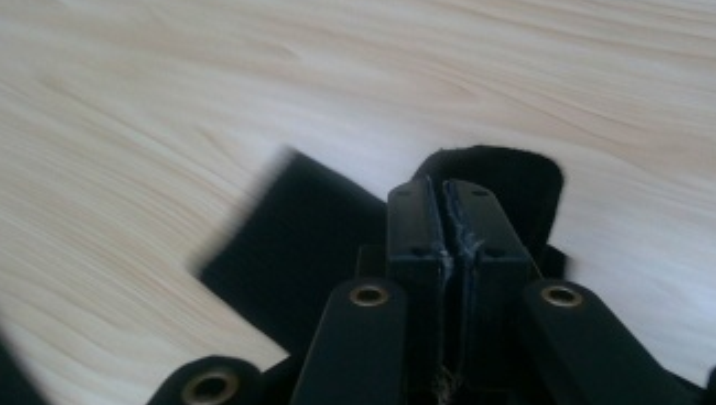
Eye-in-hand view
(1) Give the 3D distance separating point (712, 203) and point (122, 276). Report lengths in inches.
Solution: ~10.0 inches
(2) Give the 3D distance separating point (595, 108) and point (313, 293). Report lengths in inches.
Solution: ~5.8 inches
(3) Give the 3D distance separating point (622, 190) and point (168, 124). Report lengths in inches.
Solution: ~8.8 inches
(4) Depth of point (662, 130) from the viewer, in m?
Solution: Roughly 0.195 meters.
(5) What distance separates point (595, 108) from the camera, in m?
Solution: The depth is 0.206 meters.
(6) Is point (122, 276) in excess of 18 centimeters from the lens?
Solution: yes
